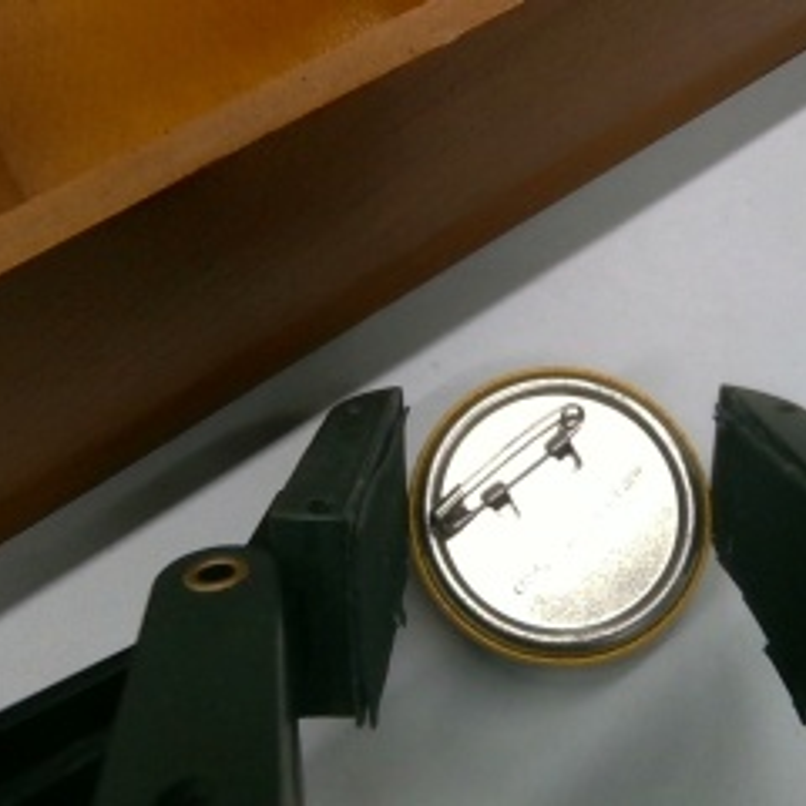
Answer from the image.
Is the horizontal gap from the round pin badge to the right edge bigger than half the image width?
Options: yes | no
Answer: no
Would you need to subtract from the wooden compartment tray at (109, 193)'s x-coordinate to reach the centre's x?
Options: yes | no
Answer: no
